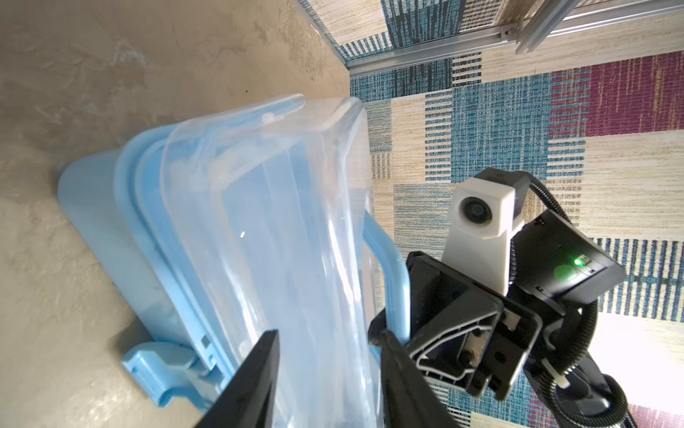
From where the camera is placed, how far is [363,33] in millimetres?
514

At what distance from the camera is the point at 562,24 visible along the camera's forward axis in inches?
18.80

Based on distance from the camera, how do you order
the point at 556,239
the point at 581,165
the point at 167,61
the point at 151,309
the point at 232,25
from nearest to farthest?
the point at 151,309, the point at 167,61, the point at 556,239, the point at 232,25, the point at 581,165

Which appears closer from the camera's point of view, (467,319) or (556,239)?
(467,319)

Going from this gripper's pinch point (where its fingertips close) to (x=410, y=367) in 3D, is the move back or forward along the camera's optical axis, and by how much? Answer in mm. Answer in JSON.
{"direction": "back", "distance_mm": 23}

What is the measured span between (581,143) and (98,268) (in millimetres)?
781

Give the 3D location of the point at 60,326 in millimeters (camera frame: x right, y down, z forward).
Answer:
(-138, 58, 123)

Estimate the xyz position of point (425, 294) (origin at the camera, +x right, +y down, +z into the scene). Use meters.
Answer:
(0.078, 0.066, 0.193)

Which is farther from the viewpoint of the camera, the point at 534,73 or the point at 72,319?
the point at 534,73

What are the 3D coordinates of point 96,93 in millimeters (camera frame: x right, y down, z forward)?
(-133, -61, 137)

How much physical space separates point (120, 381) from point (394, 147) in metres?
0.646

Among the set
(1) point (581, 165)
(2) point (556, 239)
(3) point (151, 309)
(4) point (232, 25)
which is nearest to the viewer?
(3) point (151, 309)

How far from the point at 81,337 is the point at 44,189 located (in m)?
0.076

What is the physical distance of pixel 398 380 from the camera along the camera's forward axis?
70 mm

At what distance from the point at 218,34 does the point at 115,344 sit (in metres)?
0.240

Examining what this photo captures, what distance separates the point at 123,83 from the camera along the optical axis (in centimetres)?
15.0

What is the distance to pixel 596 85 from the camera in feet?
1.594

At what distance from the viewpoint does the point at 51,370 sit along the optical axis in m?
0.120

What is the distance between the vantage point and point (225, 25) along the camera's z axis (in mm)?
227

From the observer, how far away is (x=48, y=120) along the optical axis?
120 millimetres

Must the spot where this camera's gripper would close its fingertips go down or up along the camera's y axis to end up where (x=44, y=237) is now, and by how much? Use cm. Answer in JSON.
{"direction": "up", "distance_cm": 3.6}

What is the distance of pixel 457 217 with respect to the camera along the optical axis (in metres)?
0.179

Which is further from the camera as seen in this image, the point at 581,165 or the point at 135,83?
the point at 581,165

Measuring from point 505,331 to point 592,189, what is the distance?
22.18 inches

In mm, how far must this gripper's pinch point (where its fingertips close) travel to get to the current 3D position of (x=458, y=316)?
108

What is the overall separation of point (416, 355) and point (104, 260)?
0.628 feet

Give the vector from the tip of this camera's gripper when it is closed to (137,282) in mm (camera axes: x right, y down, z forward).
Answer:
(-107, -11, 41)
